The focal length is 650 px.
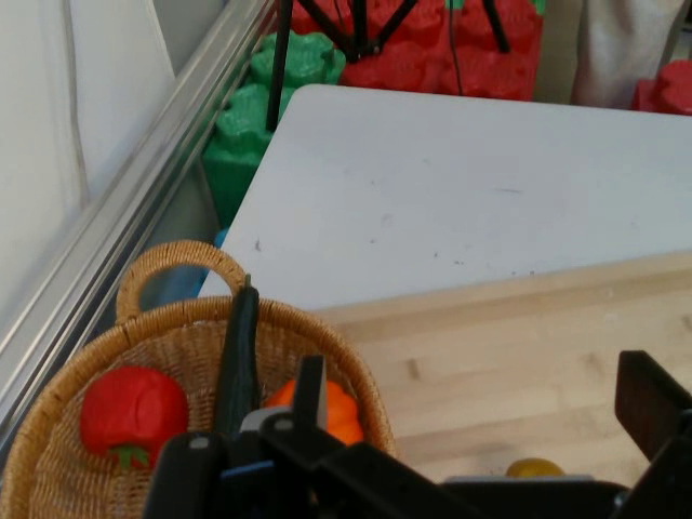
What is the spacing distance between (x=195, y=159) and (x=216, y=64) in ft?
0.51

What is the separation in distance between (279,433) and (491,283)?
1.689 feet

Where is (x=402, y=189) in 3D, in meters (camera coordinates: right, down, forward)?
(0.063, -0.077, 0.727)

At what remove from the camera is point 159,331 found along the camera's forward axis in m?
0.53

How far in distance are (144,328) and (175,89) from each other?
49.6 centimetres

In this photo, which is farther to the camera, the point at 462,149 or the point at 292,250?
the point at 462,149

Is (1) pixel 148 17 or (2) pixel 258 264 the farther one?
(1) pixel 148 17

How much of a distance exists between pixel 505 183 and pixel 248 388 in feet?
1.29

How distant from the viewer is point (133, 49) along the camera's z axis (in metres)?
0.82

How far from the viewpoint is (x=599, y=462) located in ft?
1.64

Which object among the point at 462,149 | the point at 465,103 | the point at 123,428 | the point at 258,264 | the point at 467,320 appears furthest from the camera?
the point at 465,103

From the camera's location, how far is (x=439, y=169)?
2.446 feet

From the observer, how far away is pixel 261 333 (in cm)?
54.2

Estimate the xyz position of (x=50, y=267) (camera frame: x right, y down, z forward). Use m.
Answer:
(-0.321, 0.010, 0.715)

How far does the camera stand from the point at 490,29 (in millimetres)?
1153

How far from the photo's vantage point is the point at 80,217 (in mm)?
764

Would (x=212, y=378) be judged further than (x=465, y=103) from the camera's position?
No

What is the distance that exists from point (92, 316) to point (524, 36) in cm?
84.8

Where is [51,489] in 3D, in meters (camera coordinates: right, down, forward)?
(-0.209, 0.164, 0.467)

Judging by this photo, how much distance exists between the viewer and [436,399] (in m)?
0.54

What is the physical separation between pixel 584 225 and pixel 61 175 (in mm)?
567

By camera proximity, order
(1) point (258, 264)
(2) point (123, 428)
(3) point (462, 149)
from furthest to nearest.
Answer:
(3) point (462, 149)
(1) point (258, 264)
(2) point (123, 428)

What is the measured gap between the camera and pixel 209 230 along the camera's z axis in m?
1.08
